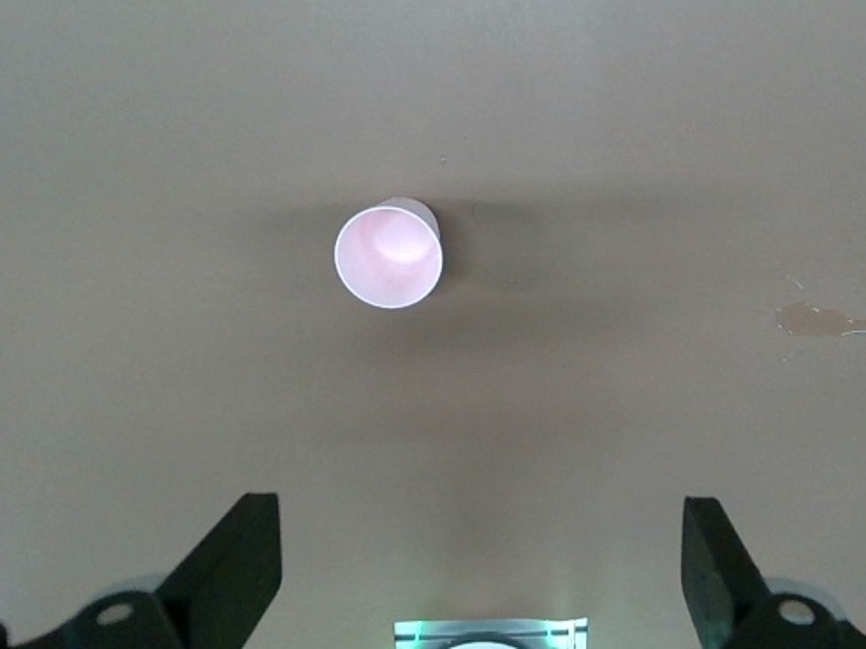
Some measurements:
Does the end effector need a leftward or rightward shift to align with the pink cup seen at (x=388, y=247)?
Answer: left
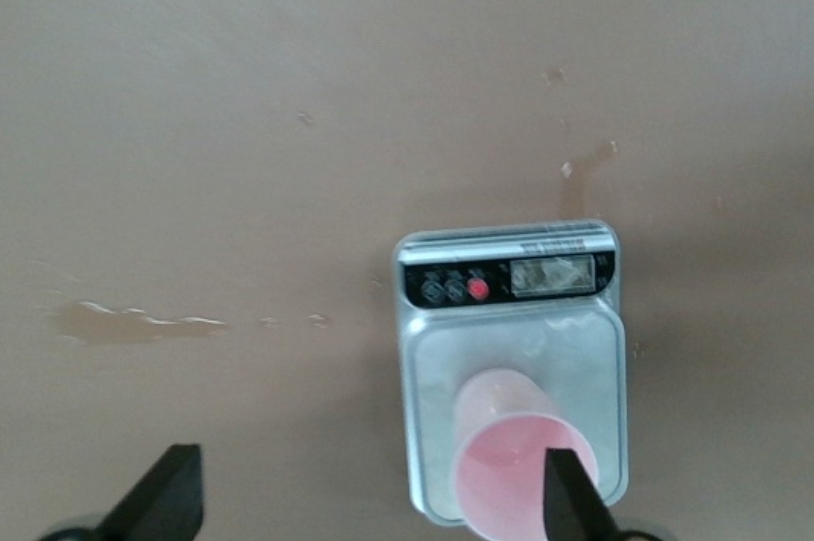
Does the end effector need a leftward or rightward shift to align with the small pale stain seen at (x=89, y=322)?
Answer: left
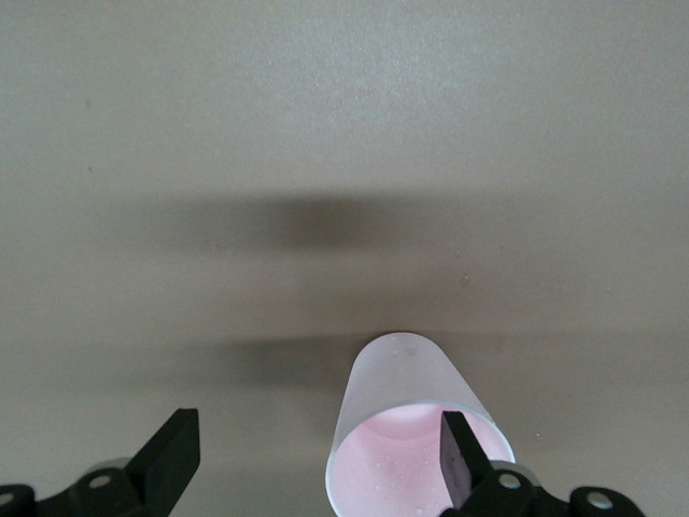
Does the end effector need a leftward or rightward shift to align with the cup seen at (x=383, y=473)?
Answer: right
